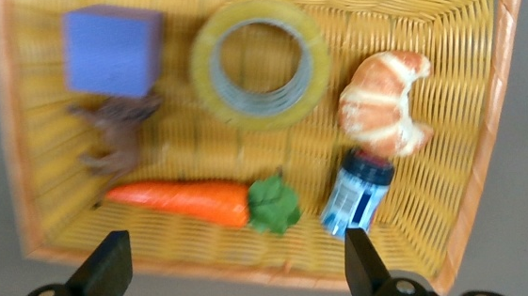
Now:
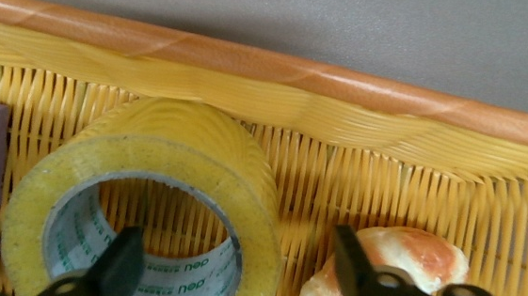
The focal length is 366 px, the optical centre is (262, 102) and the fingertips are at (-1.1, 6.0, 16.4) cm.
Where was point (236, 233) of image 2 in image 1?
[307, 46]
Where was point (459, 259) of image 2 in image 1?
[424, 60]
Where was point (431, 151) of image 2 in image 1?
[403, 0]
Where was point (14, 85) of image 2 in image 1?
out of view
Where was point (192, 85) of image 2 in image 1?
out of view
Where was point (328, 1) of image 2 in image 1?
out of view
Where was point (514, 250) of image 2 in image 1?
[454, 53]
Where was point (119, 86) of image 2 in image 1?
out of view
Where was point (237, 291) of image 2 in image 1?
[311, 80]
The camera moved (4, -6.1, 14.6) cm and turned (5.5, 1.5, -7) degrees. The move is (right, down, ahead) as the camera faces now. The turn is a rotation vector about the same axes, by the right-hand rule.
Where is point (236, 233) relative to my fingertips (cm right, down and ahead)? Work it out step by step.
Same point in image 1: (307, 46)
Lens distortion: small
With the camera's turn undone = (307, 46) rotated by (-5.5, -1.5, 7) degrees = (301, 87)
Disparity in y = 87 - 233 = -146 px
Pixels from centre = 87 - 102 = -15 px
Depth = (focal length * move down - pixels from centre * move ahead) / disparity = (366 * (-6.1) - (-15) * 14.6) / (-146) = (-2232.6 - (-219)) / (-146) = -2013.6 / (-146) = 13.8 cm
Right of the camera = (x - centre x) * depth / focal length = (236 - 262) * 13.8 / 366 = -1.0 cm
Down from the camera = (y - centre y) * depth / focal length = (233 - 102) * 13.8 / 366 = 4.9 cm
From the fingertips = (right, down, depth) - fingertips = (-1.0, 4.9, 13.8) - (-1.1, 6.0, 16.4) = (0.1, -1.1, -2.6) cm
Is that point where the fingertips would close? maybe
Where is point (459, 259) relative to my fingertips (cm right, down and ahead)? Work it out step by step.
Same point in image 1: (424, 60)
Lens distortion: small
With the camera's turn undone = (424, 60) rotated by (-5.5, -1.5, 7) degrees = (414, 115)
Disparity in y = 115 - 259 = -144 px
Pixels from centre = 115 - 102 = 13 px
Depth = (focal length * move down - pixels from centre * move ahead) / disparity = (366 * (-6.1) - 13 * 14.6) / (-144) = (-2232.6 - 189.8) / (-144) = -2422.4 / (-144) = 16.8 cm
Right of the camera: about 9.2 cm
Down from the camera: about 7.4 cm
From the fingertips = (right, down, depth) - fingertips = (9.2, 7.4, 16.8) - (-1.1, 6.0, 16.4) = (10.3, 1.4, 0.4) cm
Is that point where the fingertips would close? no
